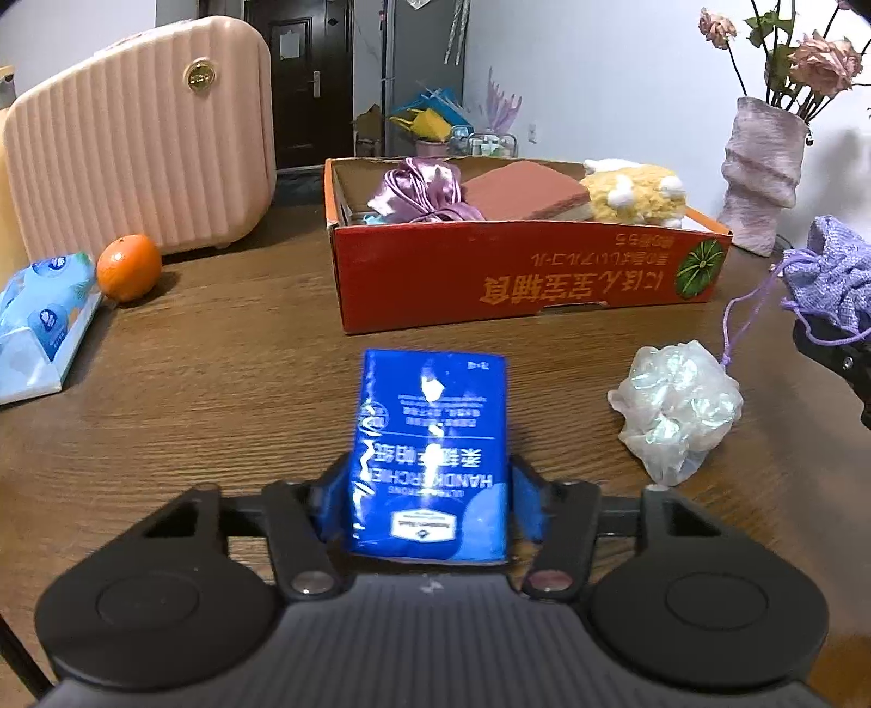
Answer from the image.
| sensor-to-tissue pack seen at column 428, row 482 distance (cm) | 12.7 |
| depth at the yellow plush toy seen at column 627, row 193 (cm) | 24.7 |
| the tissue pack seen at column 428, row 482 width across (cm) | 5.1 |
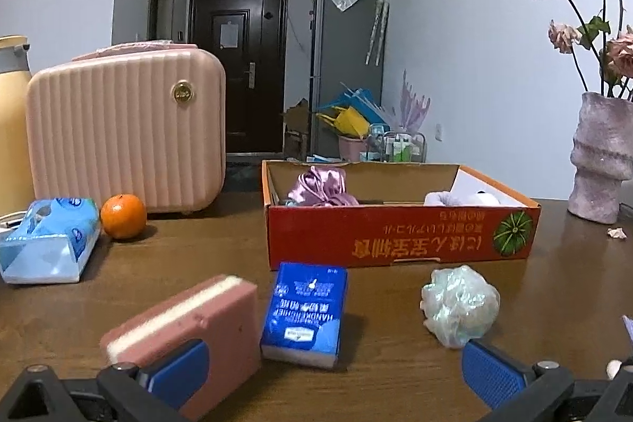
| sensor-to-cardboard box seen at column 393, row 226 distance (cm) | 41.3 |
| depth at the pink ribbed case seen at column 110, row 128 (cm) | 46.4 |
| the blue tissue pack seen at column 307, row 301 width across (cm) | 5.2 |
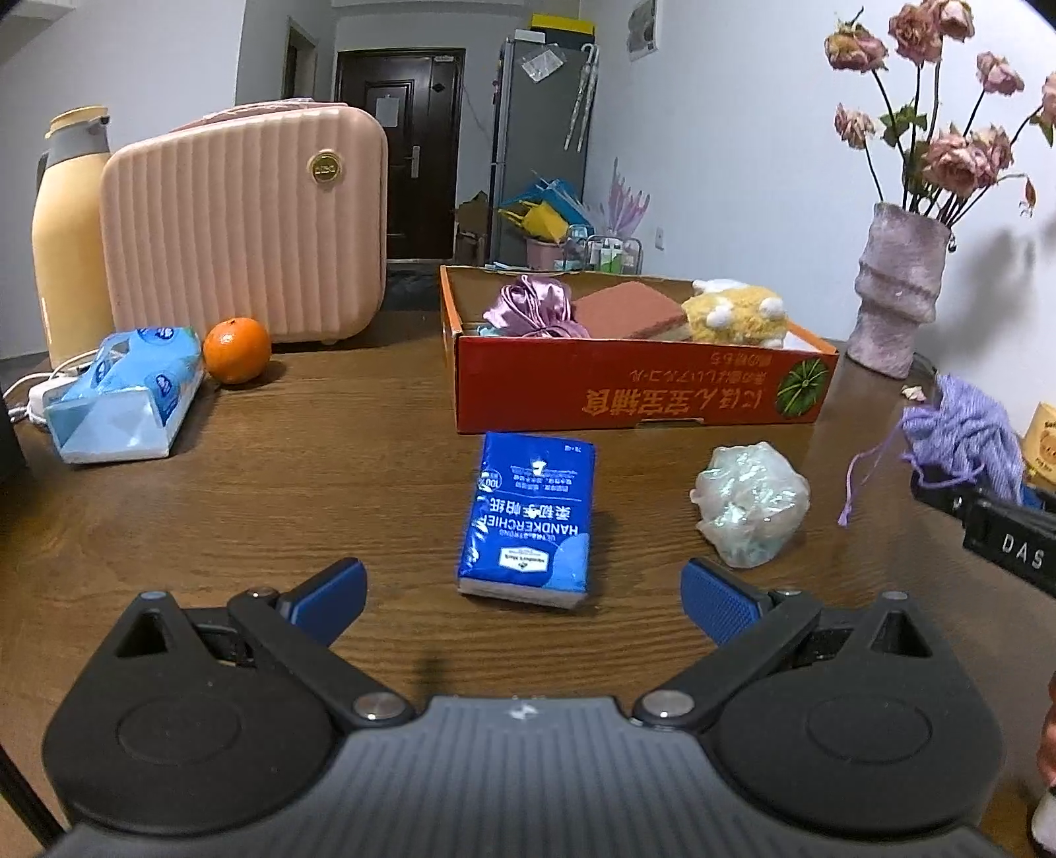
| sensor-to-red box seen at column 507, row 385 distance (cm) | 32.1 |
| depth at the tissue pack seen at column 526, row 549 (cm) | 20.3 |
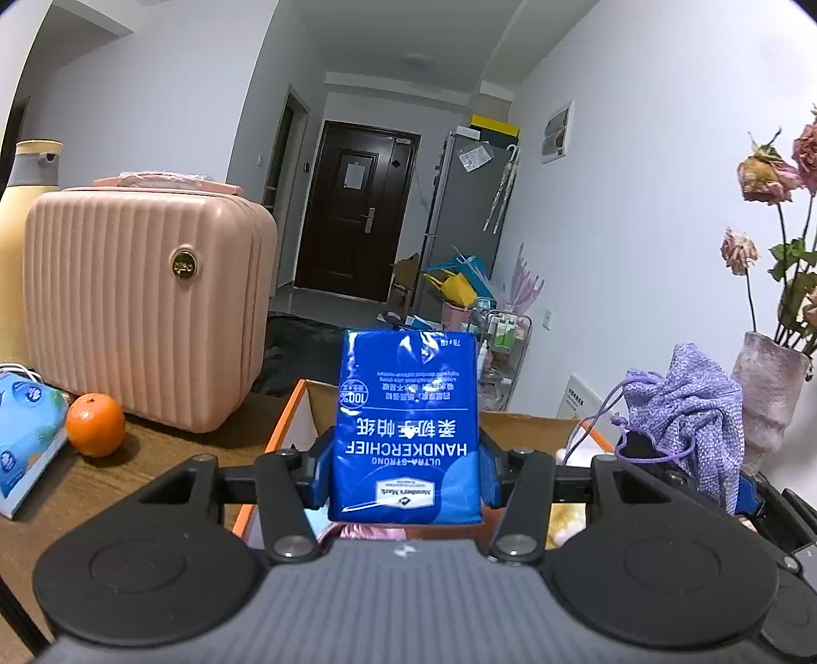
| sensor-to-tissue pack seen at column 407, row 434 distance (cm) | 12.7 |
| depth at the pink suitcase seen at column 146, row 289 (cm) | 28.4 |
